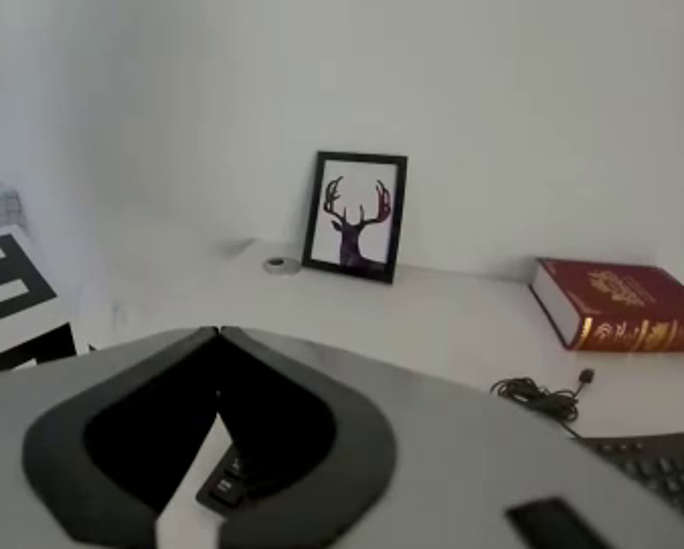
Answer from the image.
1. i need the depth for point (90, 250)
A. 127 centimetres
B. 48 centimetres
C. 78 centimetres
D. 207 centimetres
C. 78 centimetres
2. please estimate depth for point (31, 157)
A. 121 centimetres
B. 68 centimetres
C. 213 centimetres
B. 68 centimetres
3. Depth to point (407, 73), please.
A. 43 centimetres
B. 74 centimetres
A. 43 centimetres
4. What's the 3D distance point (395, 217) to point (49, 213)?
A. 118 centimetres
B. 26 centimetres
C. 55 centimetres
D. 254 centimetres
A. 118 centimetres
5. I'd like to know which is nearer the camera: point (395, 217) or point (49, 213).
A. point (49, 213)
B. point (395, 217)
B. point (395, 217)
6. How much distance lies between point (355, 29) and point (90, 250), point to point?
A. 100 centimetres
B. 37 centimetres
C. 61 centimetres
A. 100 centimetres
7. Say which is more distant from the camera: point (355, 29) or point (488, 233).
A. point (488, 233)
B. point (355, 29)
A. point (488, 233)
